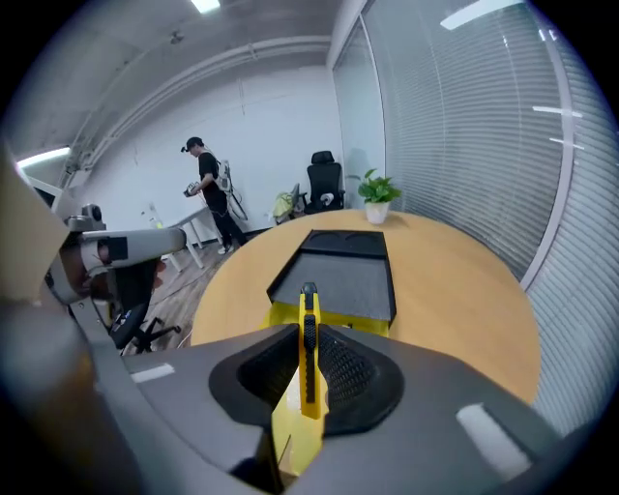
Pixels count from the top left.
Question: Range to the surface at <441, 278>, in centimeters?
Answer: 30.5 centimeters

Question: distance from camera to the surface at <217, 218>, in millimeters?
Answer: 1824 millimeters

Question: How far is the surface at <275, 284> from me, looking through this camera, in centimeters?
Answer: 26.3 centimeters

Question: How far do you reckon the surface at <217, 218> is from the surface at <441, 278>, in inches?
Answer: 90.3 inches

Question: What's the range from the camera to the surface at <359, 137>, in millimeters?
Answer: 1283 millimeters

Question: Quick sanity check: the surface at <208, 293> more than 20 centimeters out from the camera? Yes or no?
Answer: Yes

